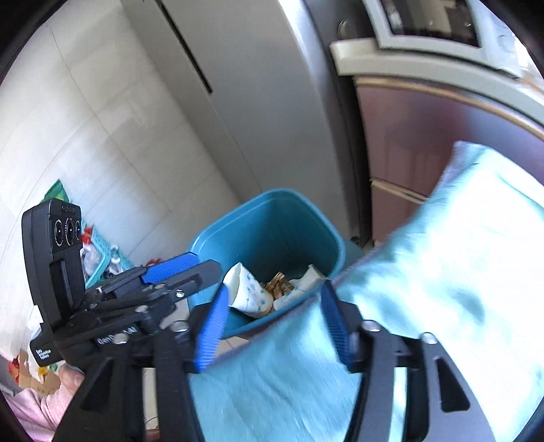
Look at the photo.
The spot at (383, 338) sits 2.5 inches from the camera.
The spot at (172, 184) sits 43.9 inches from the camera.
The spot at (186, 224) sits 50.2 inches from the camera.
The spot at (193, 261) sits 8.0 inches from the camera.
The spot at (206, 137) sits 40.0 inches from the camera.
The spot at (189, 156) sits 43.8 inches from the camera.
